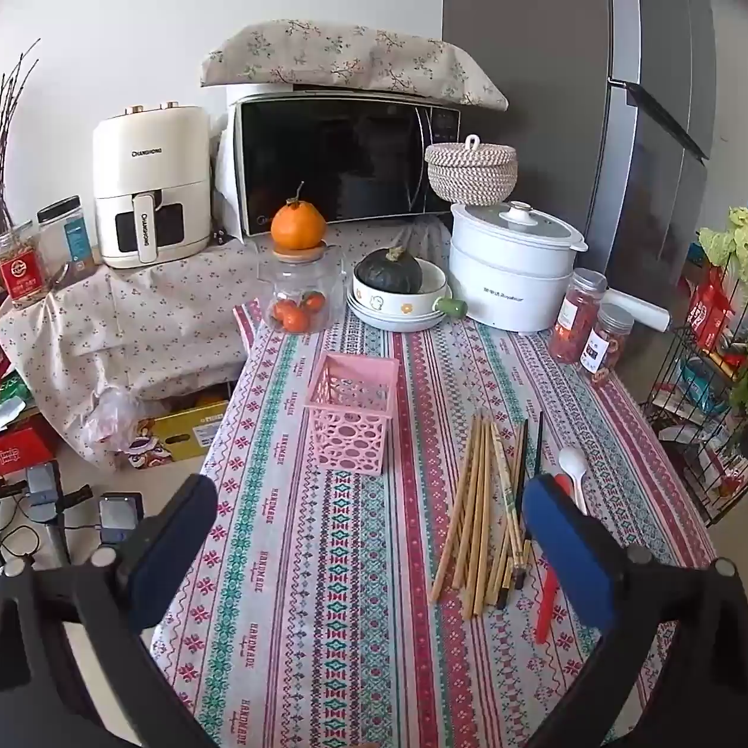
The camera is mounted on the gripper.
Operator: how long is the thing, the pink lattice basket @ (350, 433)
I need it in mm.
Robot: 116 millimeters
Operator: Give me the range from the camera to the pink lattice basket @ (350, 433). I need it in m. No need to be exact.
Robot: 0.33 meters
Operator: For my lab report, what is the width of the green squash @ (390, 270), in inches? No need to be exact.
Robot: 4 inches
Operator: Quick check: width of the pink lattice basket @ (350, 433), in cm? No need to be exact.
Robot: 7 centimeters
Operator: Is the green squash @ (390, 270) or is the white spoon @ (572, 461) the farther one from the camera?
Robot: the green squash
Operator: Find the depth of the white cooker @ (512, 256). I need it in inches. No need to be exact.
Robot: 19 inches
